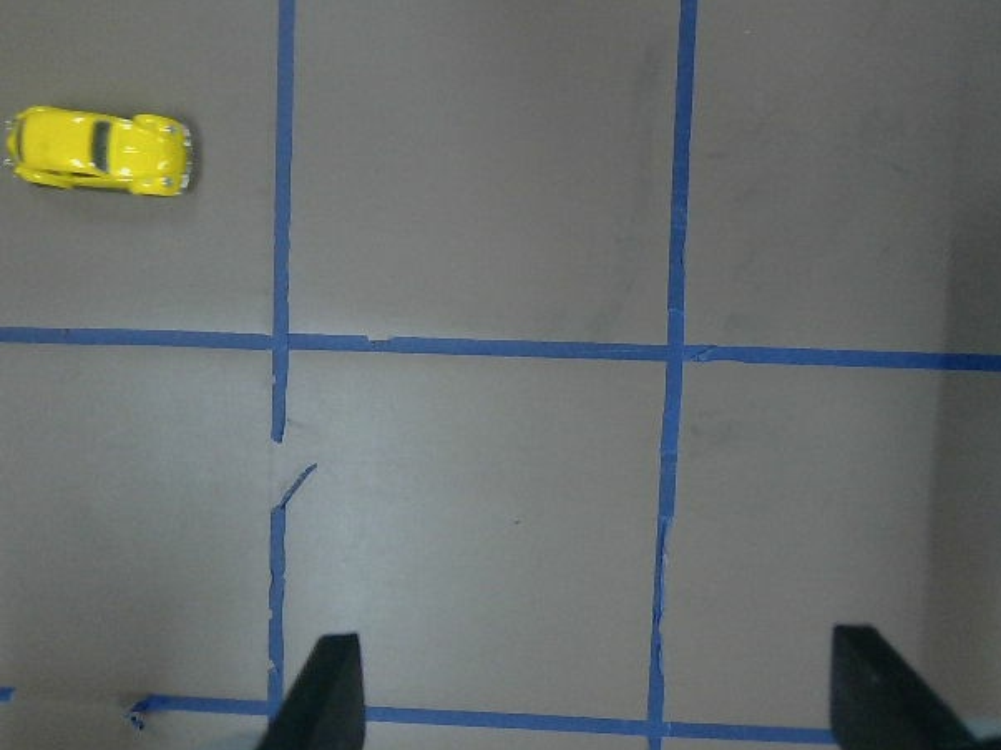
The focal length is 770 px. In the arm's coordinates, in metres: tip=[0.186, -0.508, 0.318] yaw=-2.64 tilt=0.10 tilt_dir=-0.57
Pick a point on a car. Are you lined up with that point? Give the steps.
Car: at (60, 148)
Spot straight below the gripper: (581, 457)
Offset right in the image ≈ -0.301 m
Offset up in the image ≈ 0.191 m
Image right, in the arm's axes = (cos(yaw), sin(yaw)) = (cos(-2.64), sin(-2.64)) = (-0.877, -0.481)
Image up, in the arm's axes = (-sin(yaw), cos(yaw)) = (0.481, -0.877)
Move = offset right · image right + offset up · image up = -0.301 · (-0.877, -0.481) + 0.191 · (0.481, -0.877) = (0.356, -0.023) m
New position = tip + move = (0.186, -0.508) + (0.356, -0.023) = (0.542, -0.531) m
Length of the move = √(0.356² + (-0.023)²) = 0.357 m
Lined up (within 0.02 m)? 0.357 ≥ 0.02, so no
